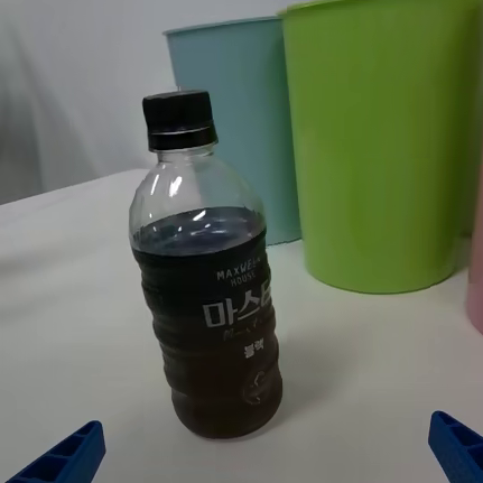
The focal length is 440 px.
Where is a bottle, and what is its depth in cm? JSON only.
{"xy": [198, 245], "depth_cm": 19.4}
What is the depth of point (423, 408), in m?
0.262
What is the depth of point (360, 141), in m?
0.320
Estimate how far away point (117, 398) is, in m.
0.300
